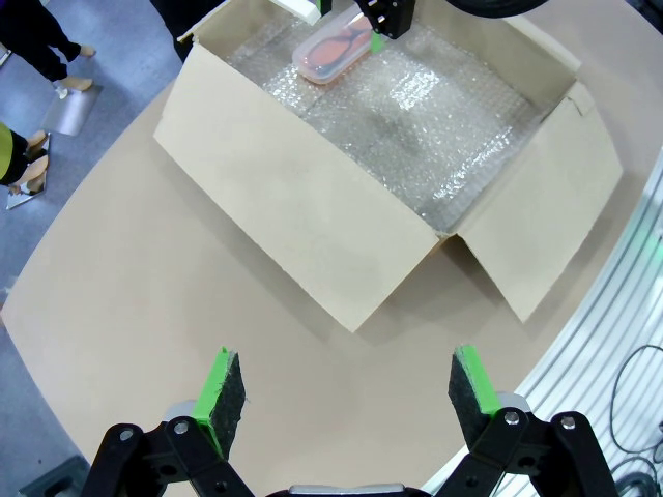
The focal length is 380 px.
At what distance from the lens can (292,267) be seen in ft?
1.175

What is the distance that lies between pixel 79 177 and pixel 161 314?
1.558 m

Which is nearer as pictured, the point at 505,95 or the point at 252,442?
the point at 252,442

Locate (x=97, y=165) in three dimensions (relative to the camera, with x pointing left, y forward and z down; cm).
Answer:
(33.3, 45.5, -12.8)

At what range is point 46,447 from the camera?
4.314ft

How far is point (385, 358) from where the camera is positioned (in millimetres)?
388

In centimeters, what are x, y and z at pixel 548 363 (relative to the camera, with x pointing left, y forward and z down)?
(-34.3, 50.9, 17.3)

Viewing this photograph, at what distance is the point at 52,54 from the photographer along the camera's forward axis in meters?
1.258

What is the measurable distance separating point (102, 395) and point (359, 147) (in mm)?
452

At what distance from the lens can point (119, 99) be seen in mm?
1552

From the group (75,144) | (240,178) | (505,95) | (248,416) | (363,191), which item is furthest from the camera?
(75,144)

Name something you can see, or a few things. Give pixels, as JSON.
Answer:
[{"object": "pale pink glasses case", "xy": [329, 54]}]

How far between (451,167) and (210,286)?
306 mm

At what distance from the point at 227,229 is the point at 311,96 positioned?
189 mm

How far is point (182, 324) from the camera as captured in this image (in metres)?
0.411

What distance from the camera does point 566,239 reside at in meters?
0.328

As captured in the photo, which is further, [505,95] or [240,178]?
[505,95]

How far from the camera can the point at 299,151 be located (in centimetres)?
33.4
